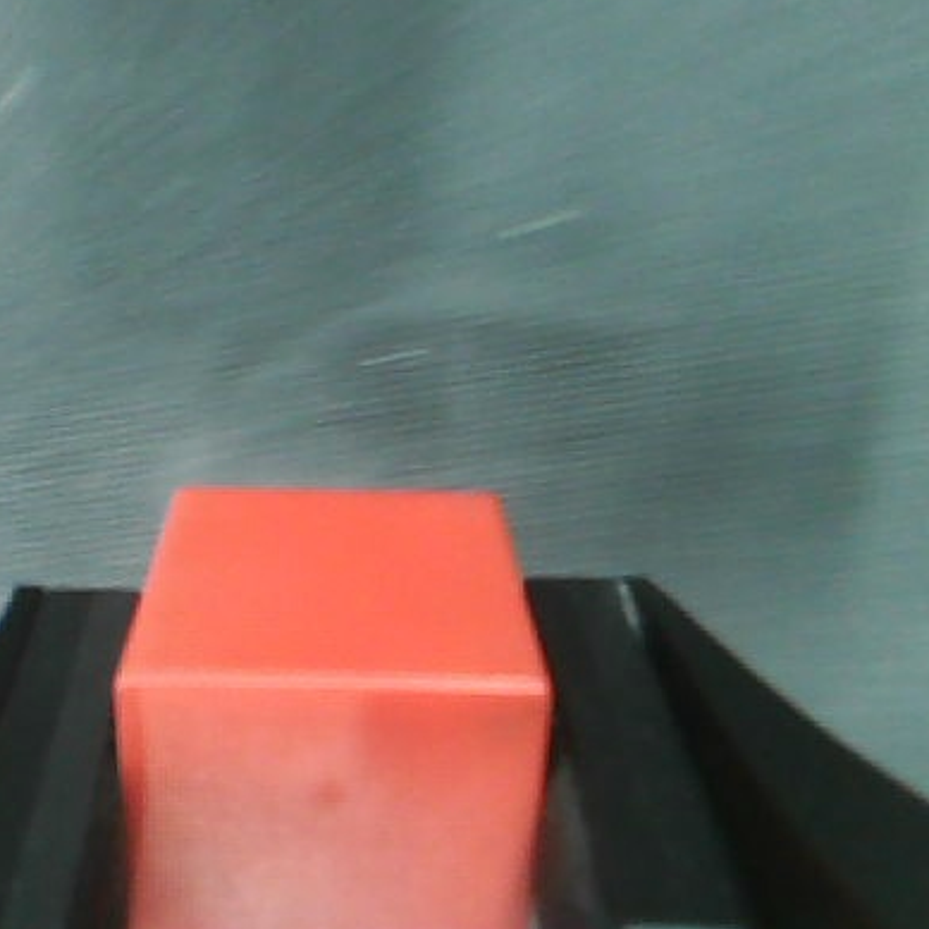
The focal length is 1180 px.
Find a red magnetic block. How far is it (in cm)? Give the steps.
Position in the image: (335, 691)
Opposite edges: (118, 722), (548, 722)
Size in pixels = 548 - 118 = 430 px
Real size: about 3.3 cm
Depth = focal length * real size / size in pixels = 1180 * 3.3 / 430 = 9.1 cm
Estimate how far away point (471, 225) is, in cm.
16.9
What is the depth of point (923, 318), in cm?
16.6
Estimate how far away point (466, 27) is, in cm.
16.7
